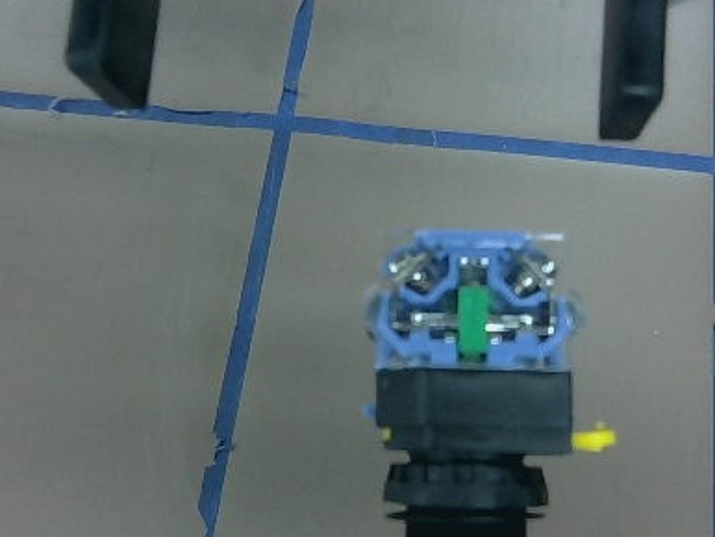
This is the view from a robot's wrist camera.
What's the range from the camera to the spot at pixel [0, 230] (centimeters)? Roughly is fine. Answer in a sentence.

The distance from the camera to the spot at pixel [0, 230] is 47 centimetres.

More than 7 centimetres between the camera and the spot at pixel [660, 97]? Write 1 for yes and 0 for no.

1

Is the spot at pixel [254, 274] nearer to the camera than the spot at pixel [439, 356], or the other way round? Answer in a sentence.

Between the spot at pixel [439, 356] and the spot at pixel [254, 274], the one closer to the camera is the spot at pixel [439, 356].

Need to know if the spot at pixel [113, 230] is further from the camera than the spot at pixel [156, 534]. Write 1 for yes and 0 for no.

1

I'd like the distance from the camera to the spot at pixel [173, 484]. Measure in centimeters. Roughly is fine. Answer in a sentence.

The estimated depth of the spot at pixel [173, 484] from the camera is 41 centimetres.

Find the real distance, not the image one, between the spot at pixel [173, 484] and the spot at pixel [660, 97]. Measure in centimeters. Roughly is fine. Answer in a sentence.

The straight-line distance between the spot at pixel [173, 484] and the spot at pixel [660, 97] is 33 centimetres.

I'd like to know the distance between the spot at pixel [254, 274] and the spot at pixel [113, 230]. Measure in centimeters. Roughly is fine. Answer in a sentence.

The Euclidean distance from the spot at pixel [254, 274] to the spot at pixel [113, 230] measures 8 centimetres.

